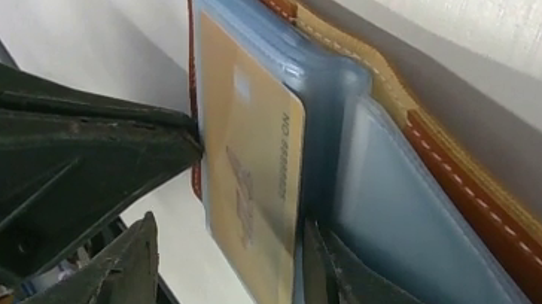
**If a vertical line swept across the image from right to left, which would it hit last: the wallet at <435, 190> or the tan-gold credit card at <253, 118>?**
the tan-gold credit card

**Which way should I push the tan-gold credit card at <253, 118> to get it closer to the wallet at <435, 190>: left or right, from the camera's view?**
right

